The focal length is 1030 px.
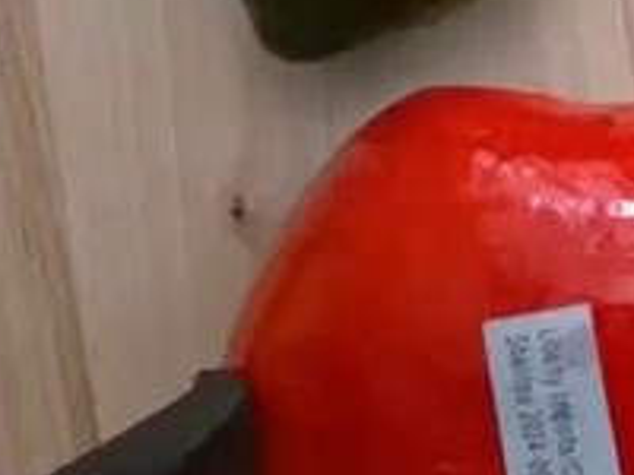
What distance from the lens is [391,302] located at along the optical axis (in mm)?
94

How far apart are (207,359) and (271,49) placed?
1.96 inches

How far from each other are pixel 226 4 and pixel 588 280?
0.309 ft

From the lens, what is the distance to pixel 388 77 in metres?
0.157

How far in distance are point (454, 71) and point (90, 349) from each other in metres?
0.073

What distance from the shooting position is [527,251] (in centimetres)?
9.0

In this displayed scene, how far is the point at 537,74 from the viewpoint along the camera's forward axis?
0.151m

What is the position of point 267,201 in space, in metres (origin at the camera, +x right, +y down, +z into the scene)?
(-0.007, -0.006, 0.163)

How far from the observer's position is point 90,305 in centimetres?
17.3

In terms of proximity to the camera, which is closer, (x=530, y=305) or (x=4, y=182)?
(x=530, y=305)

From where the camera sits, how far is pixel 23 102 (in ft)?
0.577

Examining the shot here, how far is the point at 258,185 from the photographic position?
164mm

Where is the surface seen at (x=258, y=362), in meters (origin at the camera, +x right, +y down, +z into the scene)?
(-0.005, 0.012, 0.103)

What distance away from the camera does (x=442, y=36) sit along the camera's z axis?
15.5cm

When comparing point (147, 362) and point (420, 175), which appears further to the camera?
point (147, 362)

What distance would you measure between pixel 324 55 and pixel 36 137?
0.180ft

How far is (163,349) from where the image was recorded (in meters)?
0.169

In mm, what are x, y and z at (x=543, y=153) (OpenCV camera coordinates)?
(21, -8, 94)

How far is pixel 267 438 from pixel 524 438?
0.022 meters

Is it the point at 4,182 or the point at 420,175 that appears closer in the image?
the point at 420,175

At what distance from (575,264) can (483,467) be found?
0.76 inches
